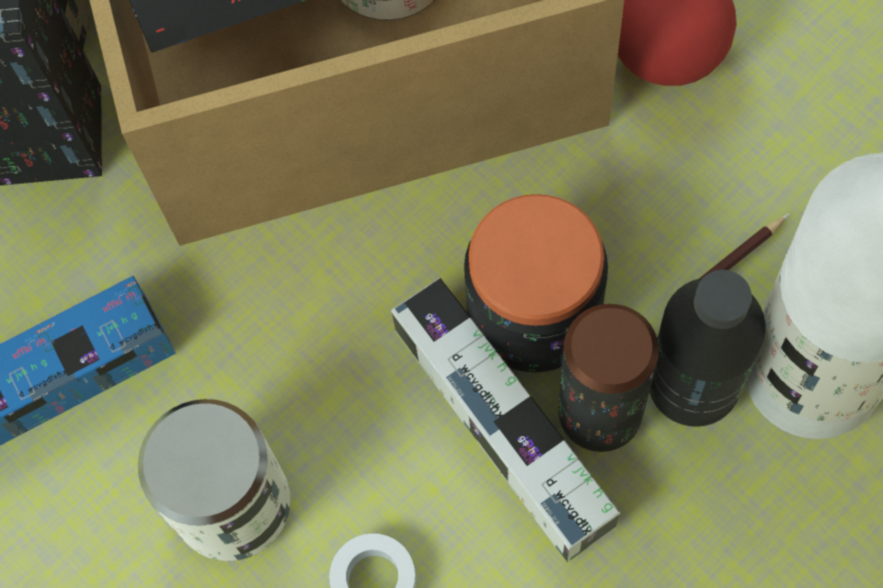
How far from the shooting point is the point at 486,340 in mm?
1013

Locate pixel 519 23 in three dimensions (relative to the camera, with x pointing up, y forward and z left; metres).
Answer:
(0.156, 0.945, -0.045)

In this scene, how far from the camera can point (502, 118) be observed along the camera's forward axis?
3.453 ft

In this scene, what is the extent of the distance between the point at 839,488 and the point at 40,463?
1.651 feet

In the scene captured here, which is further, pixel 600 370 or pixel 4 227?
pixel 4 227

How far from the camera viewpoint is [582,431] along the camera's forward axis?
99.3cm

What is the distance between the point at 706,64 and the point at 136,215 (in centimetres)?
39.2

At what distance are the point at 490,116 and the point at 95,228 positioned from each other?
0.912 feet

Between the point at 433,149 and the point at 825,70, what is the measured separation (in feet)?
0.912

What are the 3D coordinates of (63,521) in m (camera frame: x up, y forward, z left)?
(-0.143, 1.028, 0.237)

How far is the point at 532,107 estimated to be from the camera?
105.0 centimetres

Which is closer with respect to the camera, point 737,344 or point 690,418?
point 737,344

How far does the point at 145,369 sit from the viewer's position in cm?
106.1

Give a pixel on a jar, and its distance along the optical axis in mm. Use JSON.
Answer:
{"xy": [533, 277], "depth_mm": 965}

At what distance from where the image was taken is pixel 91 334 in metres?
1.027

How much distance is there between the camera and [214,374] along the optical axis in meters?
1.058

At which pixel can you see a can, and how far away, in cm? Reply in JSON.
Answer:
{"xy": [214, 480], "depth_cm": 92.0}

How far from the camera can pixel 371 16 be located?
113.5 centimetres

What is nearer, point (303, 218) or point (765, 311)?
point (765, 311)
